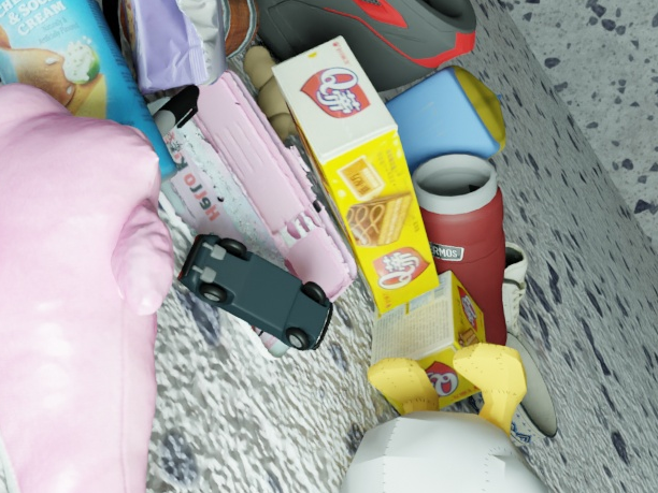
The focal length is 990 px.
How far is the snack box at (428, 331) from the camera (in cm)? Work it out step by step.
Edge pixels: (374, 363), (472, 297)
True size ≈ 10.3 cm
Size in pixels = √((472 - 374)² + (363 - 297)²) = 118 px
Distance from the camera = focal length · true size / size in pixels = 990 · 10.3 / 118 = 86.4 cm
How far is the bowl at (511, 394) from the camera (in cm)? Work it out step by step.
Edge pixels: (487, 343), (526, 442)
True size ≈ 10.9 cm
Size in pixels = √((526 - 487)² + (442 - 343)²) = 106 px
Distance from the camera = focal length · true size / size in pixels = 990 · 10.9 / 106 = 101.8 cm
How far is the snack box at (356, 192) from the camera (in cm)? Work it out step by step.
Edge pixels: (312, 47), (423, 294)
True size ≈ 22.0 cm
Size in pixels = √((423 - 312)² + (294 - 47)²) = 271 px
Distance from the camera = focal length · true size / size in pixels = 990 · 22.0 / 271 = 80.4 cm
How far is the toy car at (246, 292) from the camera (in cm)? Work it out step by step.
Edge pixels: (187, 252), (327, 328)
True size ≈ 10.6 cm
Size in pixels = √((327 - 187)² + (328 - 252)²) = 159 px
Distance from the camera = focal length · true size / size in pixels = 990 · 10.6 / 159 = 66.0 cm
